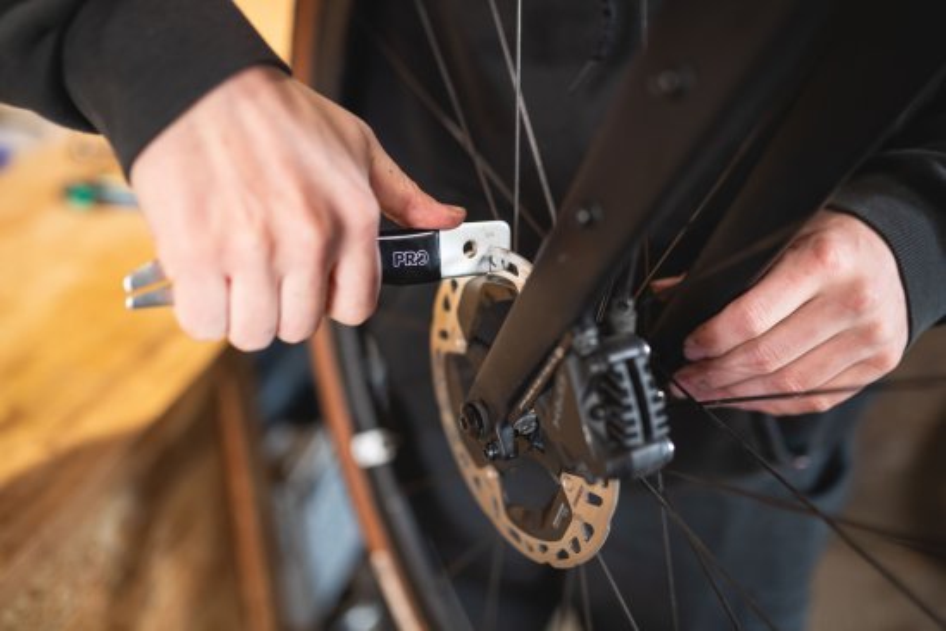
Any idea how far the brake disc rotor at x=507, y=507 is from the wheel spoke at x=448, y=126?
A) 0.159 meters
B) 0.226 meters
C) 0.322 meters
B) 0.226 meters
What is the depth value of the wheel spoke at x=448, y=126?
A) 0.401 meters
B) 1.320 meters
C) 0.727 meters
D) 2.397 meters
C) 0.727 meters
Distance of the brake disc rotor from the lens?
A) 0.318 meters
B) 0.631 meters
B) 0.631 meters
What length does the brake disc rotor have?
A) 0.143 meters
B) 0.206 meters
A) 0.143 meters
